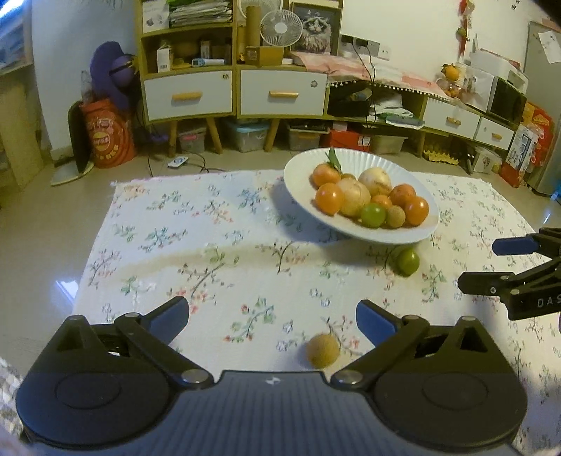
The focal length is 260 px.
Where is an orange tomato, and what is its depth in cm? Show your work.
Pixel: (330, 196)
Edge pixels: (317, 190), (341, 206)
Apparent size = √((341 − 317)² + (206 − 190)²) = 29 px
Real size ≈ 3.2 cm
Depth = focal length × real size ÷ apparent size = 260 × 3.2 ÷ 29 = 28.7 cm
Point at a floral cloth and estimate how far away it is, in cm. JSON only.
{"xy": [263, 276], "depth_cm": 25.4}
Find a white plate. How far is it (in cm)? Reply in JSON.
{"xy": [298, 170], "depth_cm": 34.0}
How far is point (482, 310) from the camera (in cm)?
21.8
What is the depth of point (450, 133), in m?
1.132
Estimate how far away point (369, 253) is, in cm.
28.6
